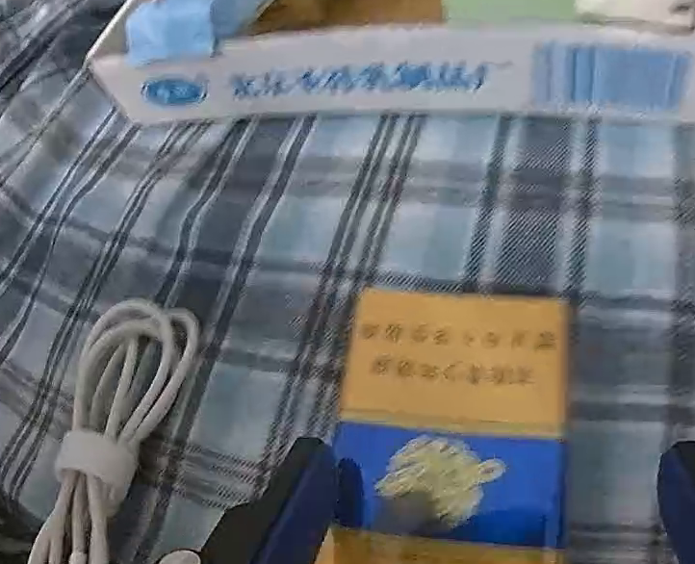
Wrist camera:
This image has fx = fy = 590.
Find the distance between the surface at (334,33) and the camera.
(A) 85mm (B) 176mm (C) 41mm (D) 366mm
(B) 176mm
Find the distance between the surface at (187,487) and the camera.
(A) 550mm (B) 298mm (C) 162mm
(C) 162mm
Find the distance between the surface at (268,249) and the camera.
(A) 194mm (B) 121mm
(A) 194mm
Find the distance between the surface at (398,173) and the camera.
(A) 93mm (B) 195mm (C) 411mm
(B) 195mm
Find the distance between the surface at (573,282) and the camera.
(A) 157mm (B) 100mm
(A) 157mm
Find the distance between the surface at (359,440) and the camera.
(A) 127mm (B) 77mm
(A) 127mm
